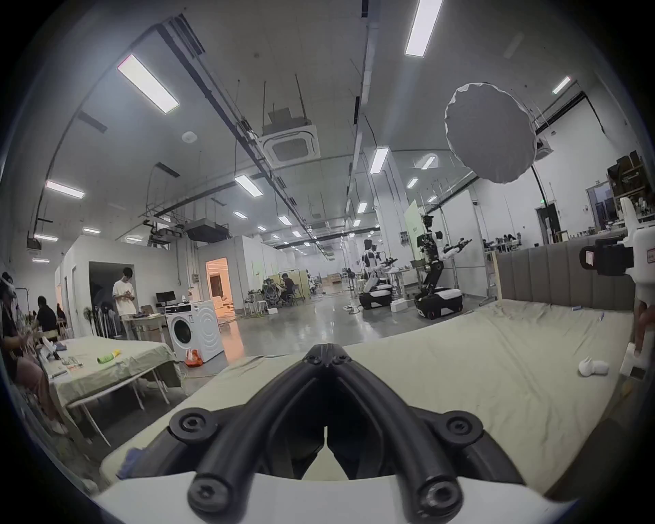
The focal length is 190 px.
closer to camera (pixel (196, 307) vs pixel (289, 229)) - pixel (196, 307)
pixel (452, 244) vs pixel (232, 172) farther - pixel (232, 172)
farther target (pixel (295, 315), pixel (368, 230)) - pixel (368, 230)
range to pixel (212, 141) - 407 cm
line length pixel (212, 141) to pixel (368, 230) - 656 cm
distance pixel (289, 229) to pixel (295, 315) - 460 cm
